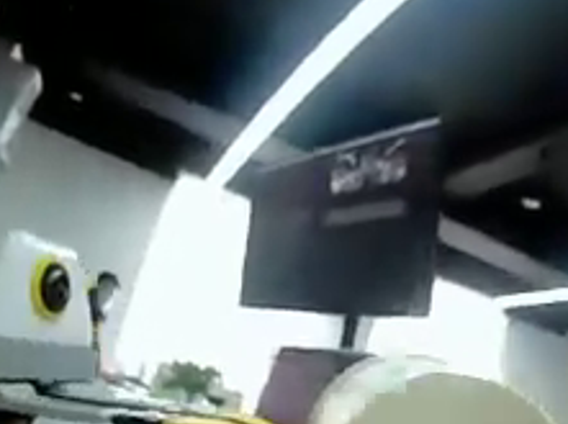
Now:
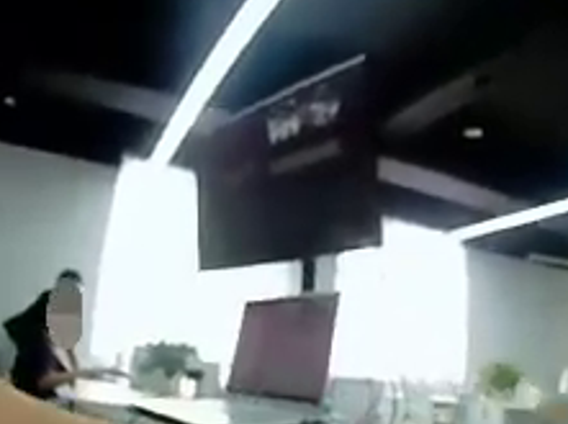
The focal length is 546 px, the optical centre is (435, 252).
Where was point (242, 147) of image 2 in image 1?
[302, 190]
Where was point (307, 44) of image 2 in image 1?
[379, 92]
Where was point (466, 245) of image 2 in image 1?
[509, 314]
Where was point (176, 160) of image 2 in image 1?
[232, 185]
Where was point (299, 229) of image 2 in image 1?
[347, 284]
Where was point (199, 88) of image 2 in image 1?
[265, 117]
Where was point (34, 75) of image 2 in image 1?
[97, 72]
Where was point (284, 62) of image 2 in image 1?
[354, 107]
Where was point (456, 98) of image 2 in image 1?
[518, 168]
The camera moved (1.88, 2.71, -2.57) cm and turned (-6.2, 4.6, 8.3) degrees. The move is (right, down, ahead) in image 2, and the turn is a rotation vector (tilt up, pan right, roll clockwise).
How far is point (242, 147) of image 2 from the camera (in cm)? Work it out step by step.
Same point in image 1: (302, 190)
Lens distortion: too large to triangulate
Depth: about 119.0 cm
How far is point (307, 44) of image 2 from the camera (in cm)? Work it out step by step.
Same point in image 1: (379, 92)
Lens distortion: too large to triangulate
Depth: about 316.0 cm
